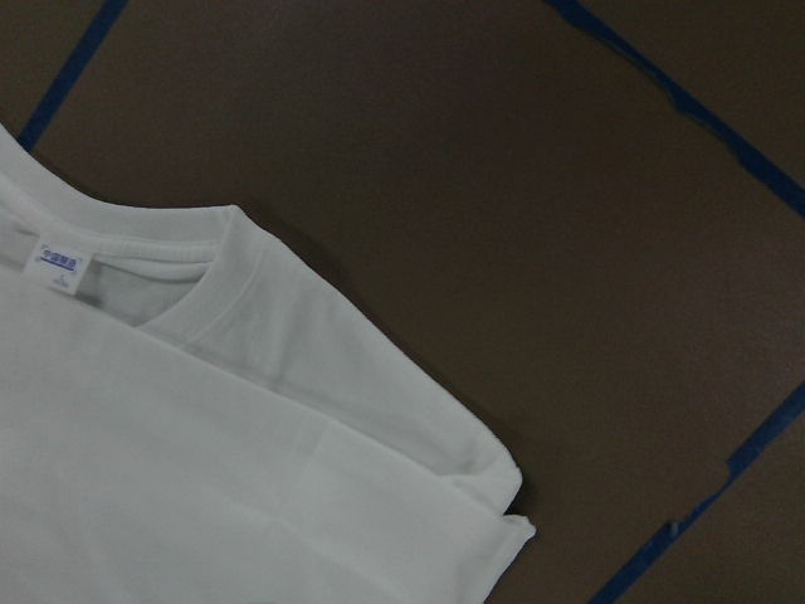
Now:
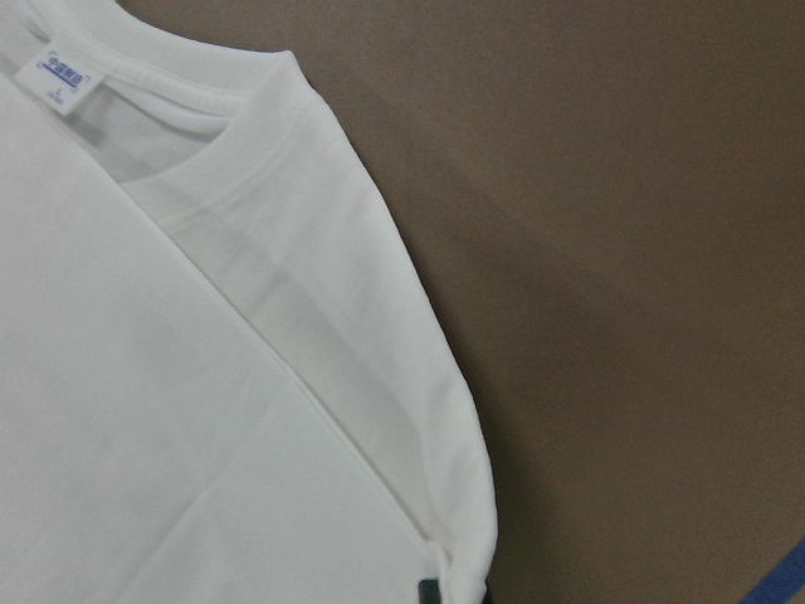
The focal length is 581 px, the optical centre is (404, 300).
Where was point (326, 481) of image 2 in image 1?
[298, 585]
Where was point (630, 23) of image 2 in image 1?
[489, 270]
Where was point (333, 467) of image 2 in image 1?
[302, 575]
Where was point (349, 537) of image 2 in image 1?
out of view
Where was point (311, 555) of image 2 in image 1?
out of view
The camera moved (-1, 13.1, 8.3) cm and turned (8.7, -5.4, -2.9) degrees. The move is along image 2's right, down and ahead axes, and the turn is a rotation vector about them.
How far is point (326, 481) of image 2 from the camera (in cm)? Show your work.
Match in image 1: (298, 585)
Lens distortion: small
With the camera's turn undone = (298, 585) rotated by (-8.7, 5.4, 2.9) degrees = (329, 694)
Disparity in y = 694 − 481 = 213 px
Pixels from centre = 694 − 300 = 394 px
Depth = (focal length × move down − pixels from centre × move ahead) / disparity = (581 × 13.1 − 394 × 8.3) / 213 = (7611.1 − 3270.2) / 213 = 4340.9 / 213 = 20.4 cm
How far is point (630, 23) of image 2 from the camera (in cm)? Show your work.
Match in image 1: (489, 270)
Lens distortion: small
With the camera's turn undone = (489, 270) rotated by (-8.7, 5.4, 2.9) degrees = (546, 365)
Disparity in y = 365 − 23 = 342 px
Pixels from centre = 365 − 300 = 65 px
Depth = (focal length × move down − pixels from centre × move ahead) / disparity = (581 × 13.1 − 65 × 8.3) / 342 = (7611.1 − 539.5) / 342 = 7071.6 / 342 = 20.7 cm
